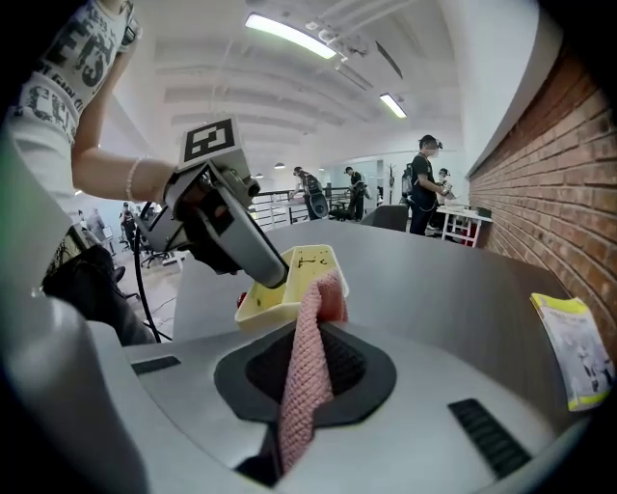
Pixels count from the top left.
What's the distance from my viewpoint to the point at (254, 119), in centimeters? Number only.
349.9
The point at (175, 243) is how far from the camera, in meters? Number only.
0.115
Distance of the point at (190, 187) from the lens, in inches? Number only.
4.1
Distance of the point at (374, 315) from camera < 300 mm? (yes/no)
yes
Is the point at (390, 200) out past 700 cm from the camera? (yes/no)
no
